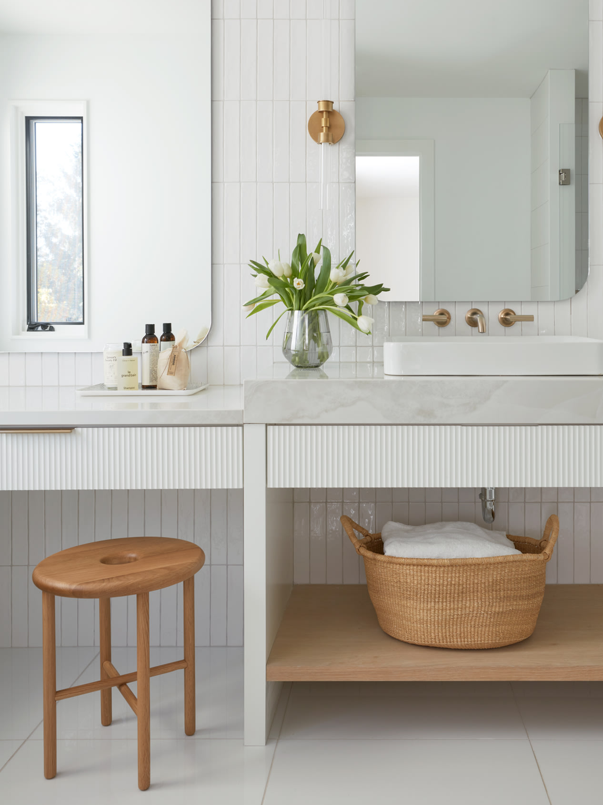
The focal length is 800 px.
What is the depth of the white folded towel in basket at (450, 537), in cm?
210.9
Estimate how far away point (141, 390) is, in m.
2.248
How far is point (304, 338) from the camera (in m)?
2.238
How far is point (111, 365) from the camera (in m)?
2.305
